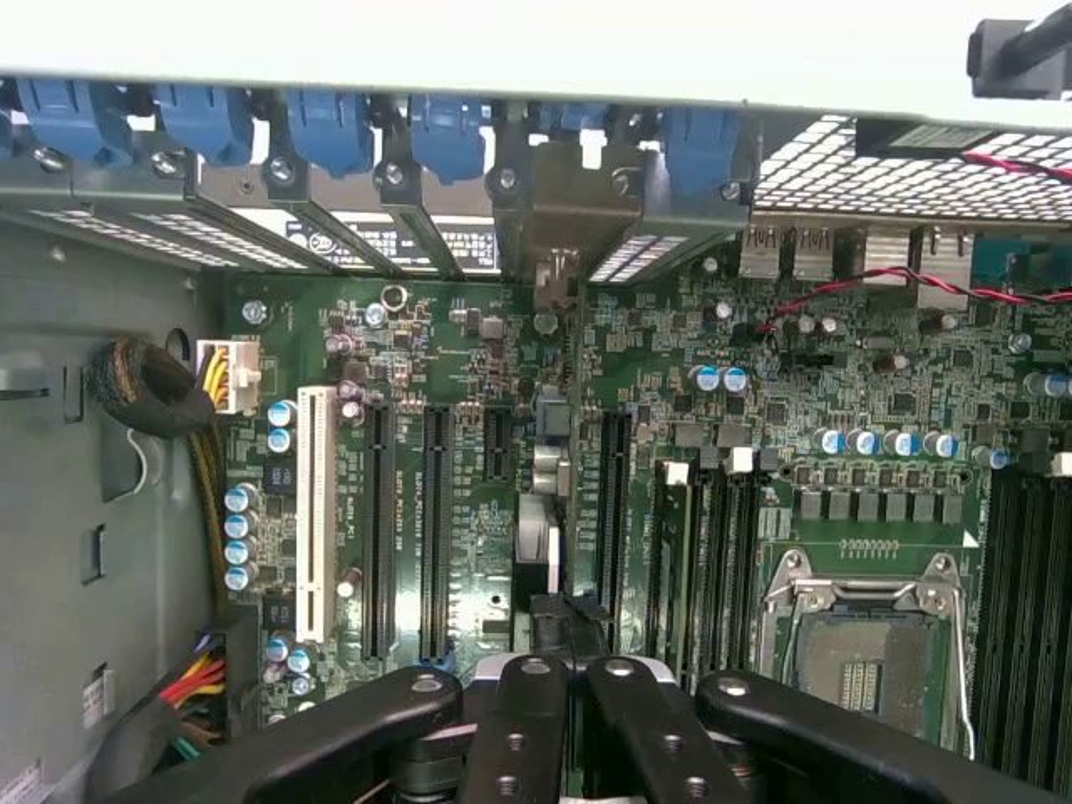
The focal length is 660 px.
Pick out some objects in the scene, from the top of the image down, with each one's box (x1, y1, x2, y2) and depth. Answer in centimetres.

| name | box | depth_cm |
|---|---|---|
| blue plastic latch | [17, 79, 132, 168] | 10.4 |
| blue plastic latch | [156, 84, 253, 166] | 10.5 |
| blue plastic latch | [285, 89, 374, 179] | 10.5 |
| blue plastic latch | [409, 95, 486, 184] | 10.7 |
| blue plastic latch | [538, 104, 608, 132] | 11.2 |
| blue plastic latch | [660, 107, 739, 196] | 10.7 |
| blue and silver capacitor | [690, 365, 720, 392] | 22.6 |
| blue and silver capacitor | [720, 367, 749, 395] | 22.5 |
| white PCI slot | [296, 387, 337, 643] | 21.7 |
| blue and silver capacitor | [266, 400, 298, 427] | 22.2 |
| black PCIe slot | [362, 404, 395, 660] | 23.2 |
| black PCIe slot | [419, 407, 454, 660] | 23.2 |
| black RAM slot | [484, 407, 513, 482] | 22.9 |
| black PCIe slot | [596, 412, 631, 653] | 23.3 |
| blue and silver capacitor | [266, 427, 293, 454] | 22.3 |
| blue and silver capacitor | [812, 427, 846, 456] | 22.8 |
| blue and silver capacitor | [923, 430, 958, 459] | 23.0 |
| blue and silver capacitor | [883, 430, 921, 457] | 22.9 |
| blue and silver capacitor | [224, 482, 258, 513] | 22.5 |
| blue and silver capacitor | [224, 511, 258, 539] | 22.4 |

